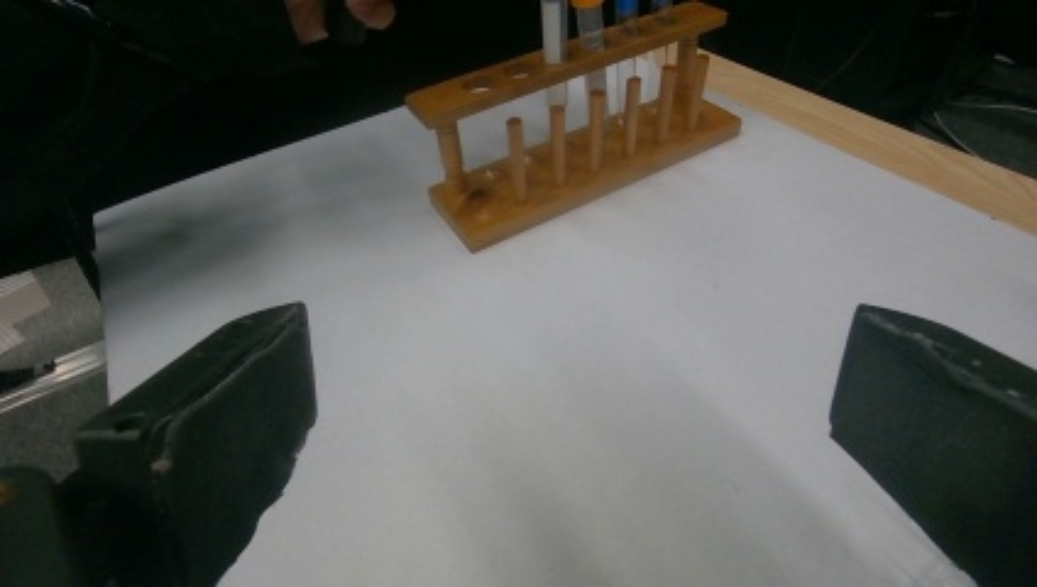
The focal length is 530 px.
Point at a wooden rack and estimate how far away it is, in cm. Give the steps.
Pixel: (497, 199)
Endpoints: (445, 171), (703, 85)
Size in the image = √((703 - 445)² + (171 - 85)²) = 272 px
Physical size ≈ 19.7 cm
Distance = focal length × physical size / size in the image = 530 × 19.7 / 272 = 38.4 cm
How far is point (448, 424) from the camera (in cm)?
26.3
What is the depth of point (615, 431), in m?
0.25
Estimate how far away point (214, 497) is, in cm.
6.2
